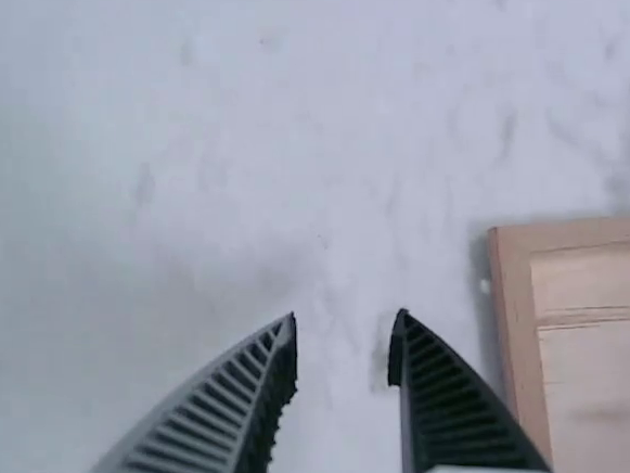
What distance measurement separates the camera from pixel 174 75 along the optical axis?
169mm

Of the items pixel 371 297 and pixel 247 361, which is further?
pixel 371 297

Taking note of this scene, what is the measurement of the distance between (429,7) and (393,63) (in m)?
0.024

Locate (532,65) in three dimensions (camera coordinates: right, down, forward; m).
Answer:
(0.074, -0.058, 0.166)

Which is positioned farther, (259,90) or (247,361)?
(259,90)

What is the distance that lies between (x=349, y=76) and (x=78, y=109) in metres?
0.092

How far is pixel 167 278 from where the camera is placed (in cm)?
16.1

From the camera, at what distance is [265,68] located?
169 millimetres

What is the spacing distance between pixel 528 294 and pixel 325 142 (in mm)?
81

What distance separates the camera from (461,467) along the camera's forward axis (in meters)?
0.076

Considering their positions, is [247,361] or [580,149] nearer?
[247,361]

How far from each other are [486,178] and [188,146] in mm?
100

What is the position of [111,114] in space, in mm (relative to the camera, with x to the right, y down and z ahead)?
(-69, -41, 168)

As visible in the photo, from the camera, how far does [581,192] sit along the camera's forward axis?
0.526 ft

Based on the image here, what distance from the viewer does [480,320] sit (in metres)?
0.156

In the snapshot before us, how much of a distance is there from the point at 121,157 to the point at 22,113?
38 mm

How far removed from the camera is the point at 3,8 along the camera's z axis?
0.574ft

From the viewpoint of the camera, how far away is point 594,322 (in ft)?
0.507

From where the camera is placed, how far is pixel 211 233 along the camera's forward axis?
0.532 feet

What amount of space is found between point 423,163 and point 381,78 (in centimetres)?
3.2

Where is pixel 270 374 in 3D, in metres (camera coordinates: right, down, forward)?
(-0.010, 0.030, 0.106)
